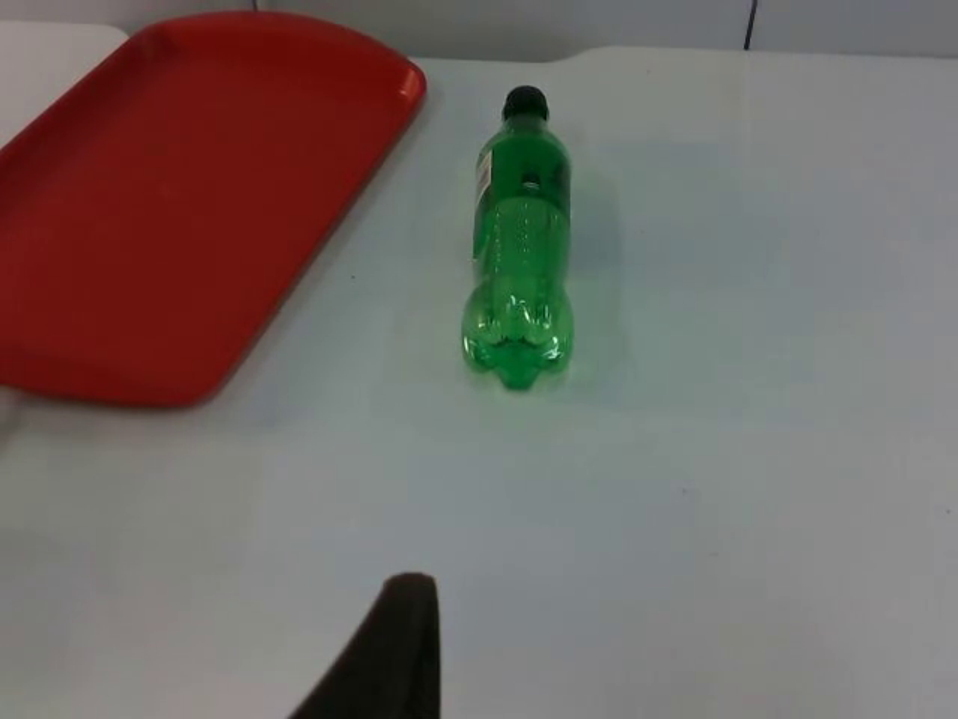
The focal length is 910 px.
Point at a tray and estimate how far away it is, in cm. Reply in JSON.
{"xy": [177, 187], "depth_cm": 63.2}
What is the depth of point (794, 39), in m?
0.704
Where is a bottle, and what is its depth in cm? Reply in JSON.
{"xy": [517, 318], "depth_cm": 47.4}
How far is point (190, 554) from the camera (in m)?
0.447
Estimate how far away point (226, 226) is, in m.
0.604
